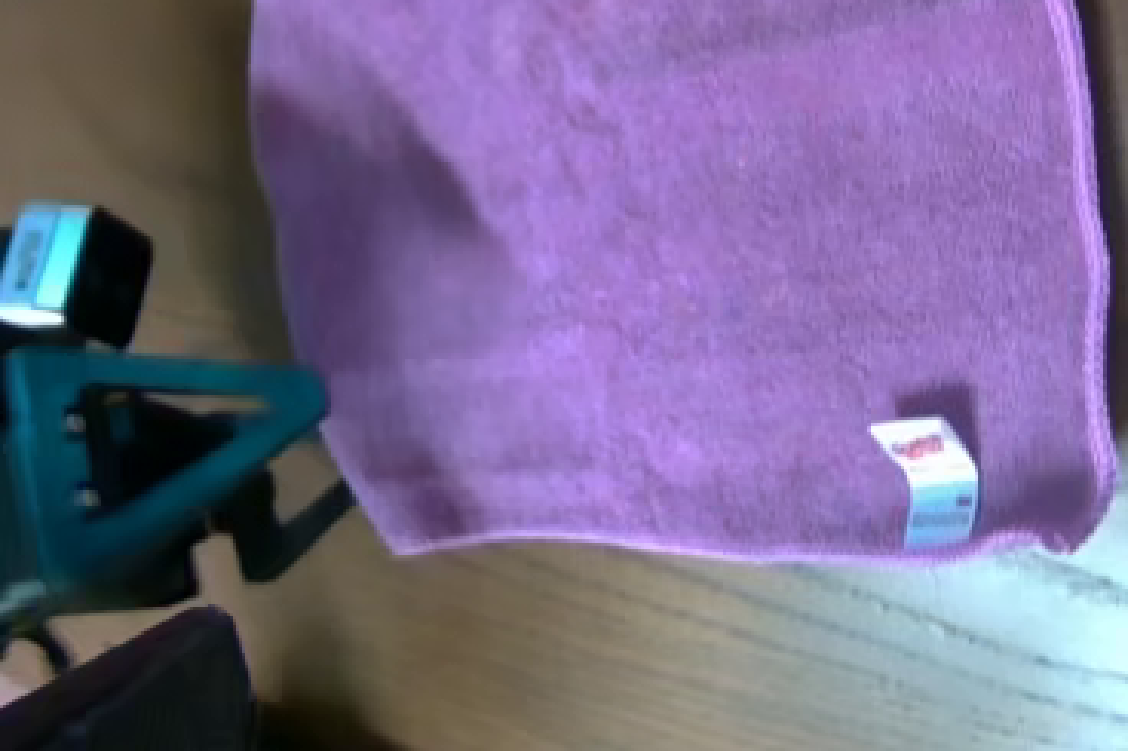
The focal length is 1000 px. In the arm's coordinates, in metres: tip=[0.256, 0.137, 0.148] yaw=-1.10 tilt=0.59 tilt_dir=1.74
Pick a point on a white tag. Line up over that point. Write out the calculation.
White tag: at (924, 446)
Going straight down, the gripper lands at: (1089, 324)
Error right in the picture ≈ -0.037 m
Error up in the picture ≈ -0.038 m
Picture right, in the arm's axes = (cos(yaw), sin(yaw)) = (cos(-1.10), sin(-1.10)) = (0.454, -0.891)
Picture up, in the arm's axes = (-sin(yaw), cos(yaw)) = (0.891, 0.454)
Move = error right × picture right + error up × picture up = -0.037 × (0.454, -0.891) + (-0.038) × (0.891, 0.454) = (-0.051, 0.016) m
New position = tip + move = (0.256, 0.137) + (-0.051, 0.016) = (0.205, 0.153) m
Distance to move = √((-0.051)² + 0.016²) = 0.053 m
Lined up to begin with (within 0.02 m)? 0.053 ≥ 0.02, so no
